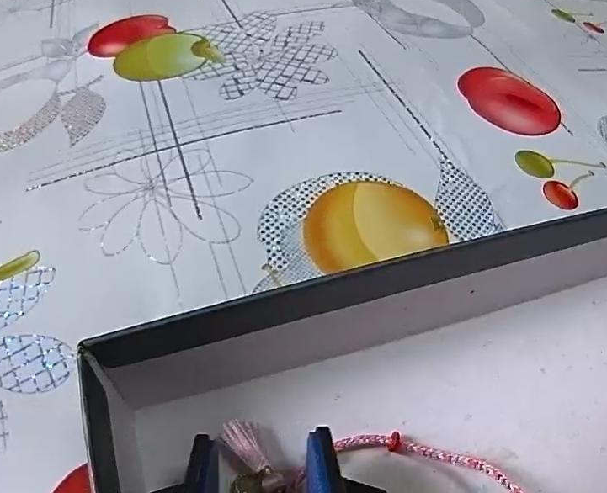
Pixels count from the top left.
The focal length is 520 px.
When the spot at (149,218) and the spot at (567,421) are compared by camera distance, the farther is the spot at (149,218).
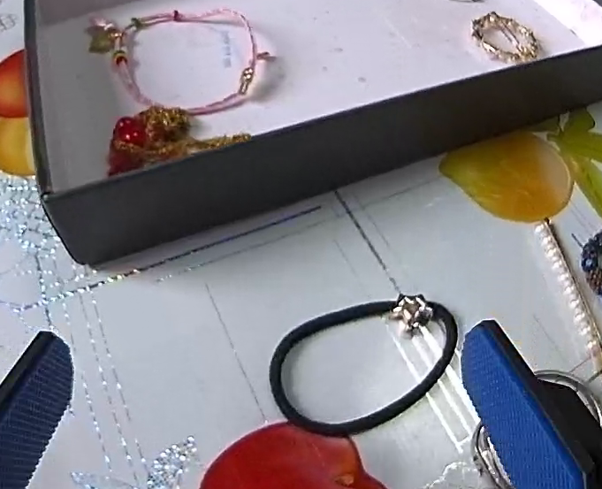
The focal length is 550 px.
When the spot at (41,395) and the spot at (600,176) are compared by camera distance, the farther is the spot at (600,176).
